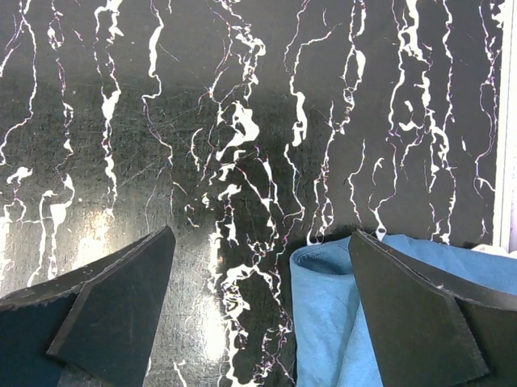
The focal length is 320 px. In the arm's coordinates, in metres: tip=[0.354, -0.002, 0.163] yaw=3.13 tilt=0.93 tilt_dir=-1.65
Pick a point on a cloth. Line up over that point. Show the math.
Cloth: at (334, 352)
Where the gripper would land: (247, 226)
Gap right in the picture ≈ 0.066 m
Gap up in the picture ≈ -0.100 m
Picture right, in the arm's axes = (cos(yaw), sin(yaw)) = (cos(3.13), sin(3.13)) = (-1.000, 0.012)
Picture up, in the arm's axes = (-sin(yaw), cos(yaw)) = (-0.012, -1.000)
Move = gap right * picture right + gap up * picture up = 0.066 * (-1.000, 0.012) + (-0.100) * (-0.012, -1.000) = (-0.065, 0.101) m
Target = tip + move = (0.354, -0.002) + (-0.065, 0.101) = (0.289, 0.099) m
Length of the move = sqrt((-0.065)^2 + 0.101^2) = 0.120 m
Lined up to begin with (within 0.02 m)? 0.120 >= 0.02, so no
